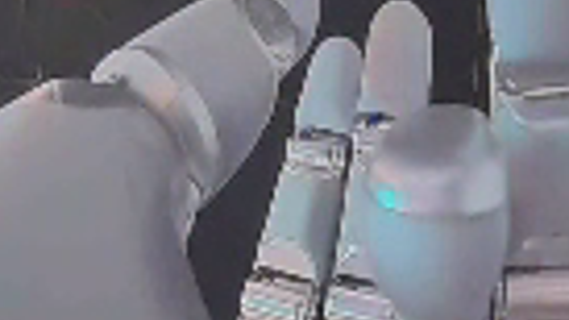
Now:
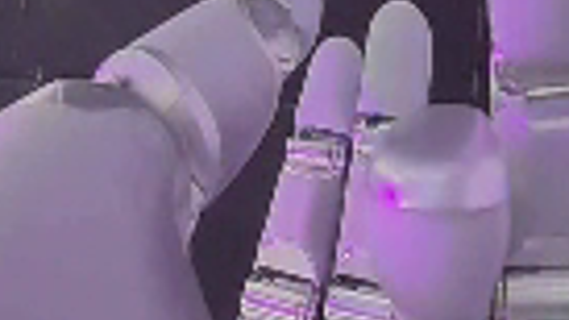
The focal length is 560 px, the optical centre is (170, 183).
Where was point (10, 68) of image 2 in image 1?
[9, 66]
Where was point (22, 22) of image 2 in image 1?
[22, 20]
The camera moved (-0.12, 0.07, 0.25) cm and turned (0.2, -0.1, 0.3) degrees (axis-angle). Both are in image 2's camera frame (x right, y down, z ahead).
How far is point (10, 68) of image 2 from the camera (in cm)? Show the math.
Same point in image 1: (9, 66)
Lens distortion: too large to triangulate
Depth by eye ≈ 103.5 cm
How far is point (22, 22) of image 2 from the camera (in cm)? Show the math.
Same point in image 1: (22, 20)
Lens distortion: too large to triangulate
Depth by eye ≈ 106.1 cm
